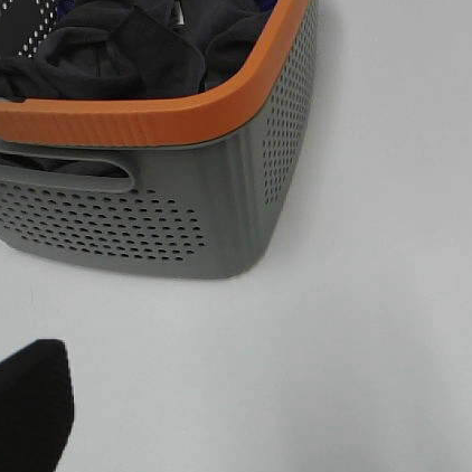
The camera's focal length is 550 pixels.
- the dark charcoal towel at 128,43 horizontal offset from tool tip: Left: 12.8 cm.
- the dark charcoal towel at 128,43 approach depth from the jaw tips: 39.1 cm.
